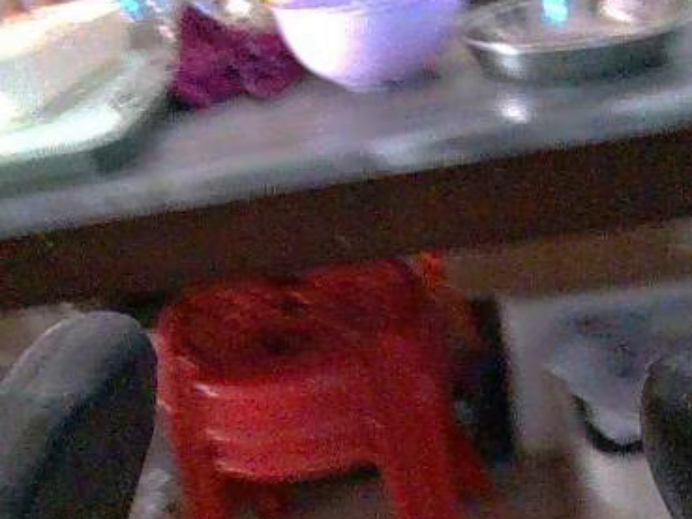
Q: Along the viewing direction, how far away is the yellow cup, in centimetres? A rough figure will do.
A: No yellow cup in view.
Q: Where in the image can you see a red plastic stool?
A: [308, 431]
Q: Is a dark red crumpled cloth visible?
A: Yes.
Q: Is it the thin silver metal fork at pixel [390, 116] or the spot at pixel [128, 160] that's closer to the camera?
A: Not in this picture.
